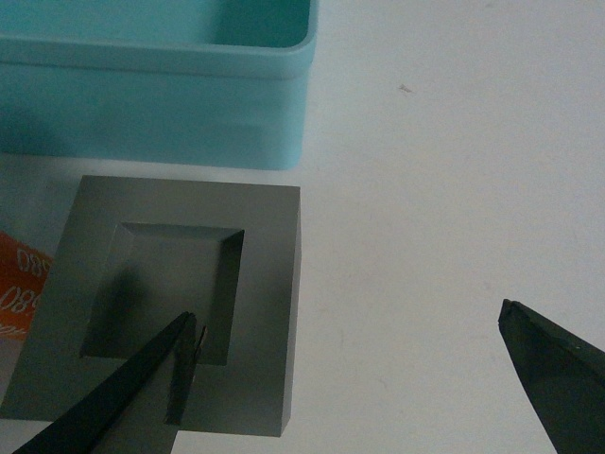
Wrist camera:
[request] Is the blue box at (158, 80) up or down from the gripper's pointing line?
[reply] up
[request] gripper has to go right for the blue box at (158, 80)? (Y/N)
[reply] N
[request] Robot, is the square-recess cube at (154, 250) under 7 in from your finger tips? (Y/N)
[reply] Y
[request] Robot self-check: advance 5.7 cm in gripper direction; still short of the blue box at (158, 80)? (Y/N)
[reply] Y
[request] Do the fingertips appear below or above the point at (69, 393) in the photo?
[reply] above
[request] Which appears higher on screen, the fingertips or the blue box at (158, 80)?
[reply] the blue box at (158, 80)
